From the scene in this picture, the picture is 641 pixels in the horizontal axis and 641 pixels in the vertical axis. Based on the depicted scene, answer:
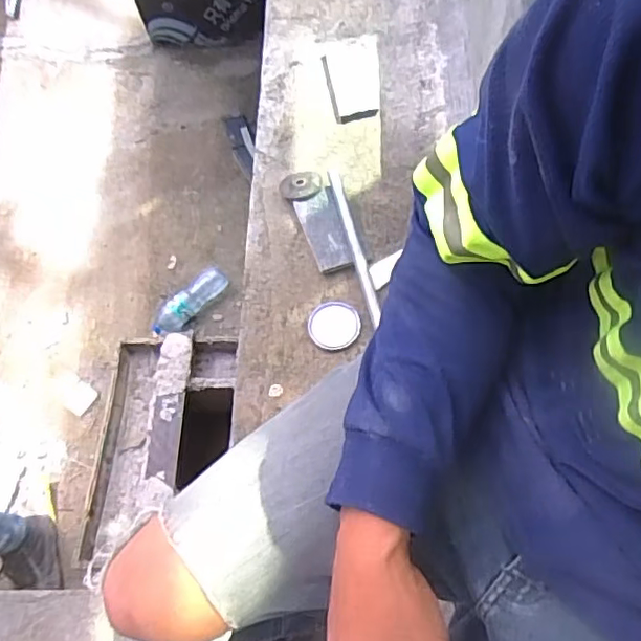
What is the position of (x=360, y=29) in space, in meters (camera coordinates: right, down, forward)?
(0.094, -0.661, 1.370)

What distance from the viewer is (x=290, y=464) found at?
449 mm

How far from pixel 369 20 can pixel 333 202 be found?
0.52m

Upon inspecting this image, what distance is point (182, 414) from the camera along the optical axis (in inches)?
54.68

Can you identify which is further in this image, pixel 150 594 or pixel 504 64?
pixel 150 594

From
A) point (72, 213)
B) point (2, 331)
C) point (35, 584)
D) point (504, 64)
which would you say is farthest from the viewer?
point (72, 213)

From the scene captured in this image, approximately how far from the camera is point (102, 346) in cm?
191.0

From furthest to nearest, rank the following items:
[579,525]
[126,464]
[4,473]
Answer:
[4,473]
[126,464]
[579,525]

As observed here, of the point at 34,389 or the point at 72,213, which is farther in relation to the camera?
the point at 72,213

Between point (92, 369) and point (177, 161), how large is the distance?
77.4 cm

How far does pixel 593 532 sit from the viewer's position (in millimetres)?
382

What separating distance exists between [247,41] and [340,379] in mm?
2173

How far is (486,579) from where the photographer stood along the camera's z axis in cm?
44.2

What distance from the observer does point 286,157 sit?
1245mm

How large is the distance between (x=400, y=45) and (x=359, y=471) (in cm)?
120.1

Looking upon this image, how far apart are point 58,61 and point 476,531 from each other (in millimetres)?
2571

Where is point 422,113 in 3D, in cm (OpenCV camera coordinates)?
(21.5, -43.2, 124.8)

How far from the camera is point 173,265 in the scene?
1987 mm

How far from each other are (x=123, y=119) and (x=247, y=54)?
0.53 metres

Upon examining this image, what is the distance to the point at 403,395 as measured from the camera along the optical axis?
0.39 metres

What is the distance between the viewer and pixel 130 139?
2265 millimetres

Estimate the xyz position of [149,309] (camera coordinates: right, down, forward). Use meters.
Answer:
(-0.533, -0.034, 1.955)

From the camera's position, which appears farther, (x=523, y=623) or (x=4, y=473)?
(x=4, y=473)
